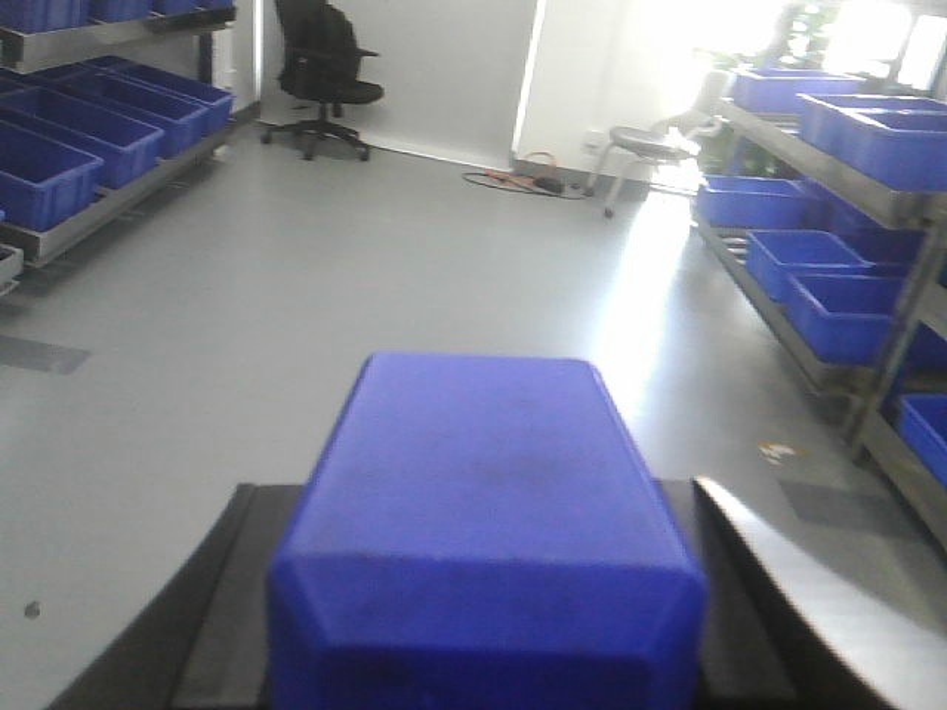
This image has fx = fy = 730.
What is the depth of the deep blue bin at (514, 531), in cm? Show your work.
Actual span ~ 4.0 cm
Endpoints: (284, 531), (678, 531)
Span in the image = 678 - 284 = 394 px
Depth = focal length * actual span / span in the image = 730 * 4.0 / 394 = 7.4 cm
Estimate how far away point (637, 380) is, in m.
2.35
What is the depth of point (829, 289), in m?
2.40
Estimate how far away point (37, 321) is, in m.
2.06
